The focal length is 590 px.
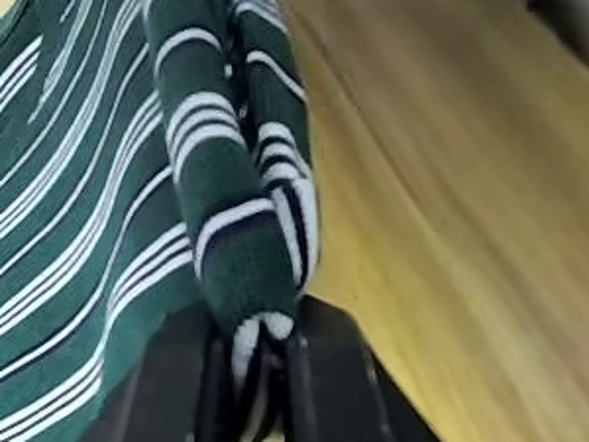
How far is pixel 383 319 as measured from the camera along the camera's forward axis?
0.443 feet

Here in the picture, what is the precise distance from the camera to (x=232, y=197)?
3.37 inches

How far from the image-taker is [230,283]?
0.262 feet

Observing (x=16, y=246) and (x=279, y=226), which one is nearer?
(x=279, y=226)

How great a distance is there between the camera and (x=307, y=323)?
3.06 inches

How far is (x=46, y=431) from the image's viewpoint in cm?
14.6

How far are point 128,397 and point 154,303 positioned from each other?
5.5cm

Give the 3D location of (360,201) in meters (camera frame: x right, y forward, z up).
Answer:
(0.016, 0.149, 0.005)

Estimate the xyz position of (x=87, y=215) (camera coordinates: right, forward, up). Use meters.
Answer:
(-0.060, 0.166, 0.002)

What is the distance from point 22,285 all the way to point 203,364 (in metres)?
0.12

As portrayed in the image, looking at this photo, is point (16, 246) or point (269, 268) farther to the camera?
point (16, 246)

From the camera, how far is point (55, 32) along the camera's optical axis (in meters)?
0.23

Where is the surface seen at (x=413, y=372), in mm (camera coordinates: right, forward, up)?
(25, 129, -32)

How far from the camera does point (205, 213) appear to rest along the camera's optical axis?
0.280 feet

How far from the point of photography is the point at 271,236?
8.3cm

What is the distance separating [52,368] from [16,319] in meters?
0.03

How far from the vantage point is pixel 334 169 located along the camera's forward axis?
0.15m

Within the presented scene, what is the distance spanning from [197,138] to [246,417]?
4.3 cm

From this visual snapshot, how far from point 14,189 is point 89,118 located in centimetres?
3.6

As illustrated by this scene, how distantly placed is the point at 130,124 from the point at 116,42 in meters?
0.04
